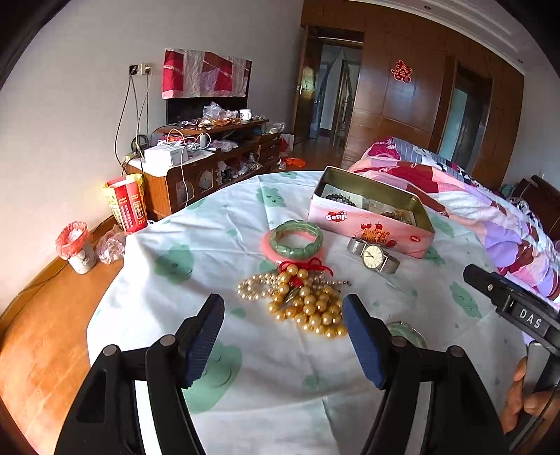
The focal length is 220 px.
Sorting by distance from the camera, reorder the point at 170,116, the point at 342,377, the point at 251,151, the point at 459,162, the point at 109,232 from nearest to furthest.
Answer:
1. the point at 342,377
2. the point at 109,232
3. the point at 170,116
4. the point at 251,151
5. the point at 459,162

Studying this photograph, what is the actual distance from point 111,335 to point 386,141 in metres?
2.104

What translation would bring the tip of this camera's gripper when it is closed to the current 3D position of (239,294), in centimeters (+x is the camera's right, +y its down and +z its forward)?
(-3.9, 1.5, 6.4)

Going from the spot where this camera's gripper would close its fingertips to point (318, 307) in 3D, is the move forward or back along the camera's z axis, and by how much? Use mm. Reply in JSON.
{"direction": "forward", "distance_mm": 47}

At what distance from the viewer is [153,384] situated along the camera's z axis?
48mm

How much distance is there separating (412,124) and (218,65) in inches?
98.58

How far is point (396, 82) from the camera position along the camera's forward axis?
1.993m

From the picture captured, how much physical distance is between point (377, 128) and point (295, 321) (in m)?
3.131

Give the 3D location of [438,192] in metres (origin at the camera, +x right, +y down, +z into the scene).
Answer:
(0.627, -0.198, 0.683)

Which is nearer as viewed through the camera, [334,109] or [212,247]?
[212,247]

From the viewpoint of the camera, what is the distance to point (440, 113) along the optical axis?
1.895 metres

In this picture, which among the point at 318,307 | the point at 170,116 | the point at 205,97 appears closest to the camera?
the point at 318,307

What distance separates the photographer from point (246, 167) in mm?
1668

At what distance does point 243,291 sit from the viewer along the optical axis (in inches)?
7.75

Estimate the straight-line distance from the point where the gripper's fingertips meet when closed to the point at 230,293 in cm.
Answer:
8.0

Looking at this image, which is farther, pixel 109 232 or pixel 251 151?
pixel 251 151

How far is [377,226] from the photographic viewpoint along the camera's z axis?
277 mm

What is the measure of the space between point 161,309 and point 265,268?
0.381ft

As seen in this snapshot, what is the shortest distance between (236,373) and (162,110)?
1.597 meters

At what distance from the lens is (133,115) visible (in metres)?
0.925

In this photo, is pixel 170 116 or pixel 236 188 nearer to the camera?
pixel 236 188

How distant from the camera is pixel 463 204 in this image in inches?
23.48

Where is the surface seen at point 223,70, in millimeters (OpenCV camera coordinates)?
(-451, -1306, 1219)

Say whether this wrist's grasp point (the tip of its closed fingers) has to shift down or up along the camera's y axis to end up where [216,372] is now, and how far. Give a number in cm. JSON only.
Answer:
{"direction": "down", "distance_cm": 5.6}

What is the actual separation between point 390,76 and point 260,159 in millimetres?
2234

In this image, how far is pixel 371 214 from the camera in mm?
270

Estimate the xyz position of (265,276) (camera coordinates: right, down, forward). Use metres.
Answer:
(-0.017, 0.035, 0.215)
